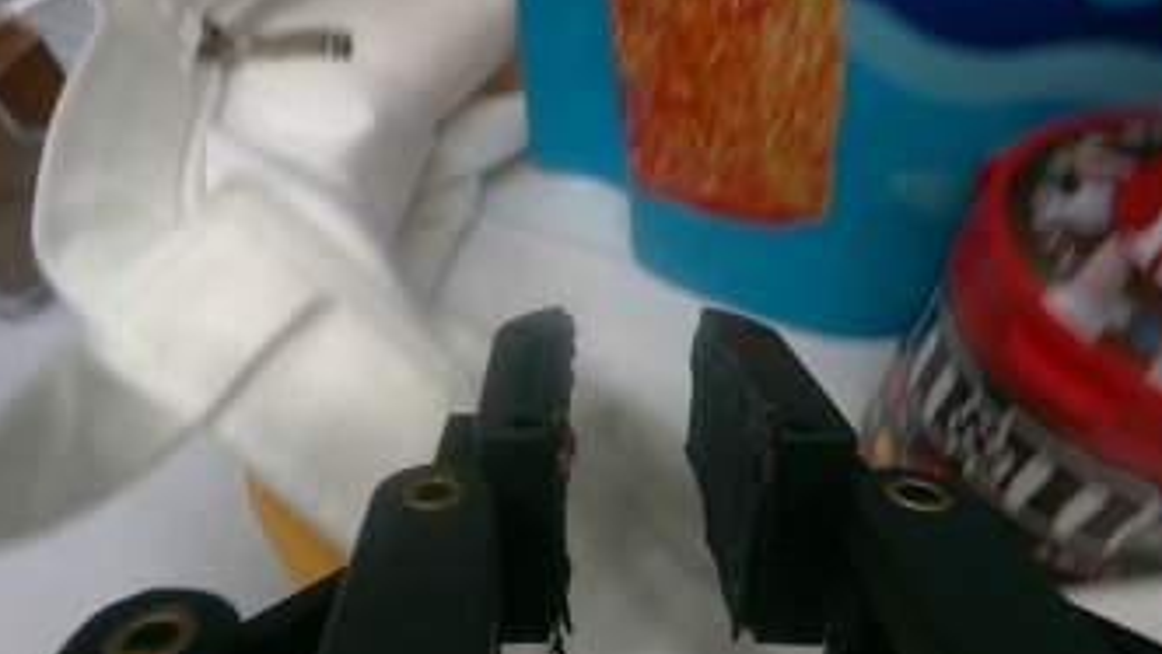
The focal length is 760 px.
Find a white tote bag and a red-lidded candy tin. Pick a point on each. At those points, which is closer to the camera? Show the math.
White tote bag: at (218, 239), depth ~ 13.4 cm
Red-lidded candy tin: at (1128, 327), depth ~ 9.7 cm
Compare the depths: 9.7 < 13.4
Answer: red-lidded candy tin
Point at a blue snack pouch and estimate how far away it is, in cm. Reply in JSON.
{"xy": [897, 82], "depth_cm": 13.7}
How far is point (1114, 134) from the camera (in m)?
0.12
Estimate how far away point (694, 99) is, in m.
0.16
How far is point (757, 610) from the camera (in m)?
0.07
